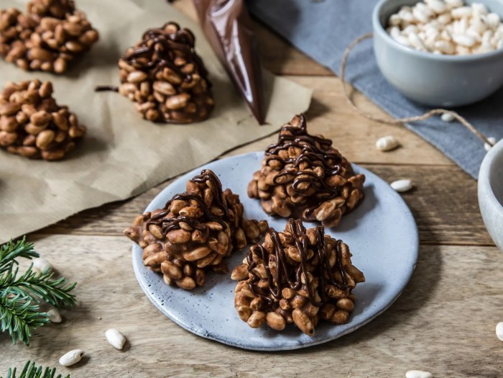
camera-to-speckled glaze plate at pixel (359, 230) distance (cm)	56.7
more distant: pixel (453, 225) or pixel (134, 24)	pixel (134, 24)
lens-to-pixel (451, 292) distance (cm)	54.7
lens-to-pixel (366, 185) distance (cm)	59.2
